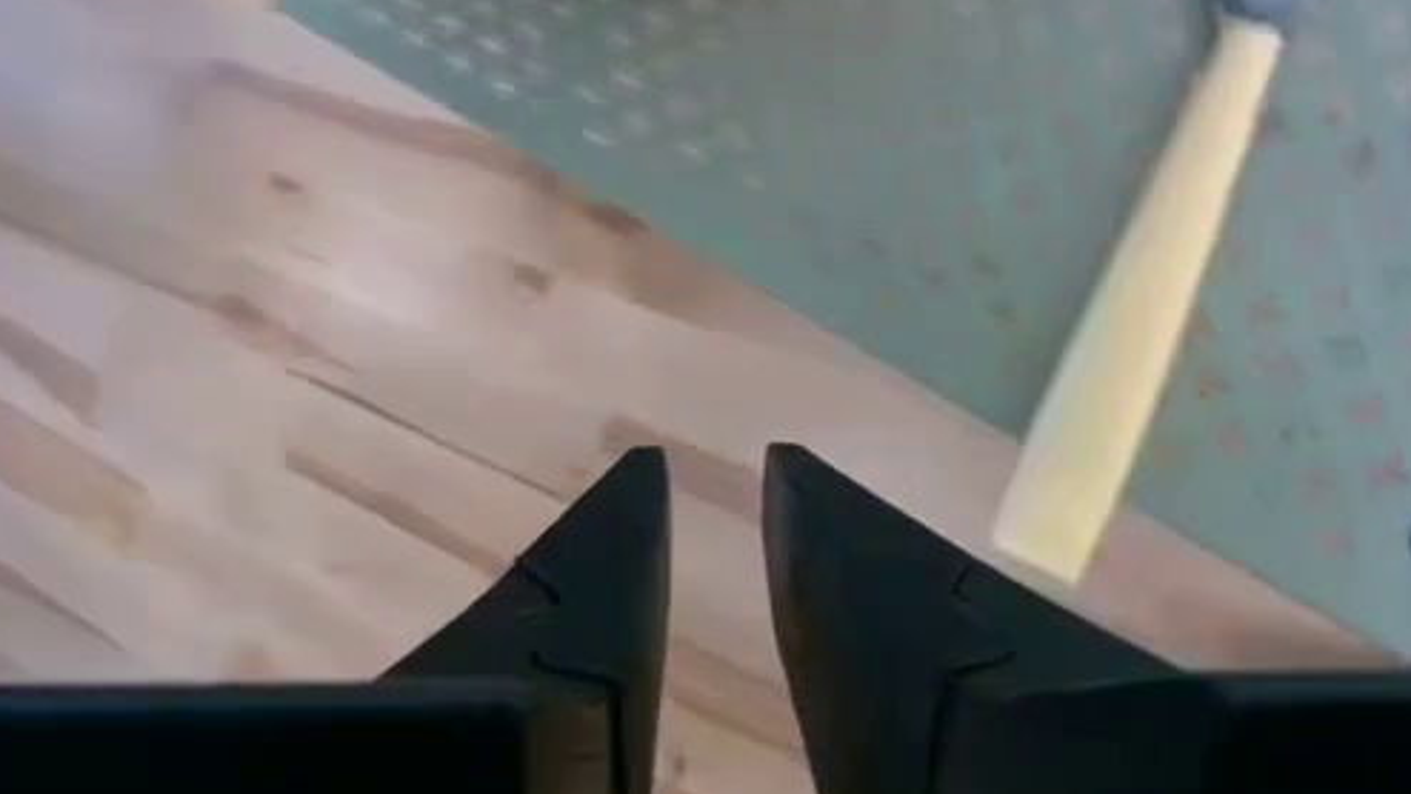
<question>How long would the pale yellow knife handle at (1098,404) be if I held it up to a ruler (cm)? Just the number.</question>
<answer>11</answer>
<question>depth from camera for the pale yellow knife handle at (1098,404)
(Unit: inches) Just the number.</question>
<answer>7</answer>
